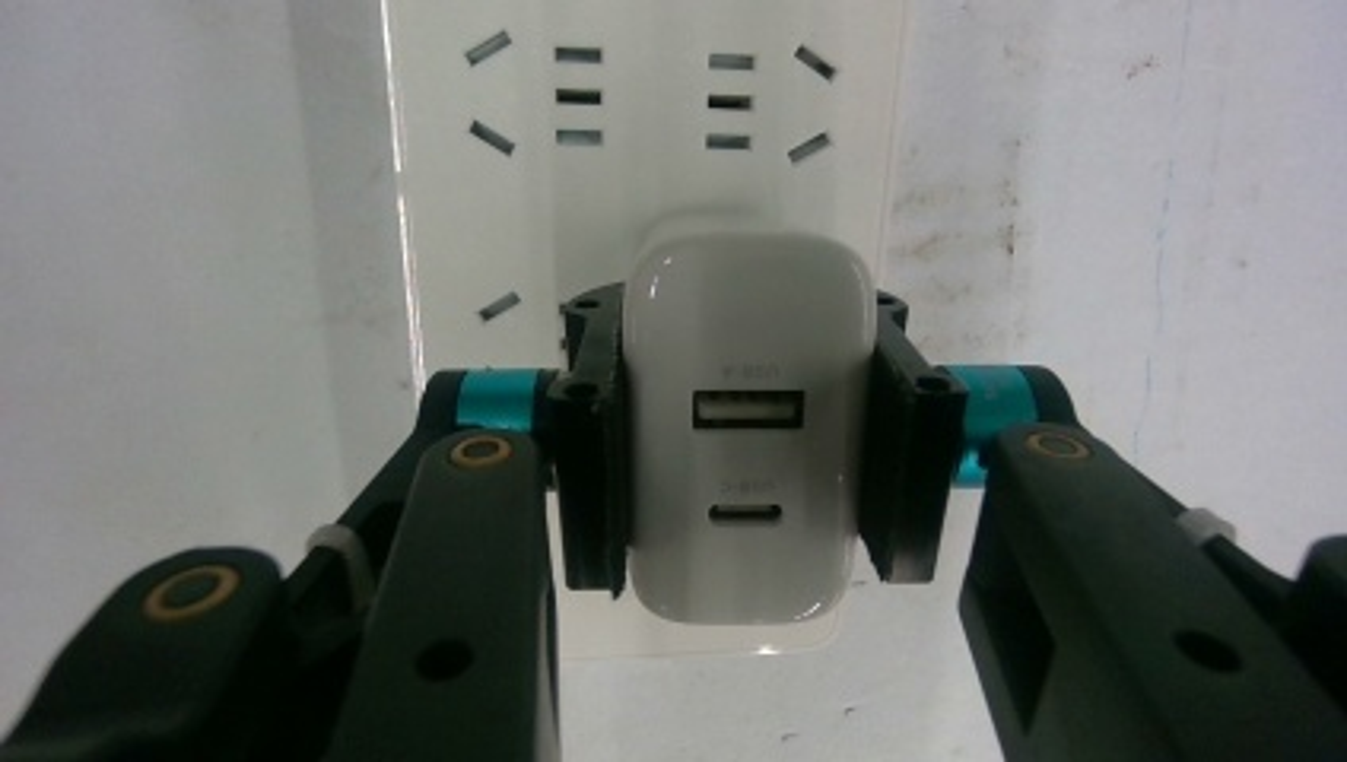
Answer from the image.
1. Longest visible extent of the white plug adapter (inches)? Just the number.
2.2
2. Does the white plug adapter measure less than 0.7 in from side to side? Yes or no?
no
